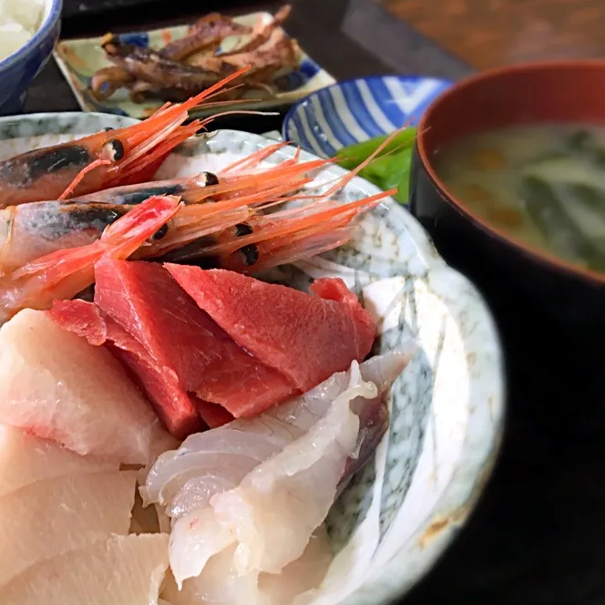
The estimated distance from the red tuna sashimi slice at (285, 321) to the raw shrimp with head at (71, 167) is 7.0 cm.
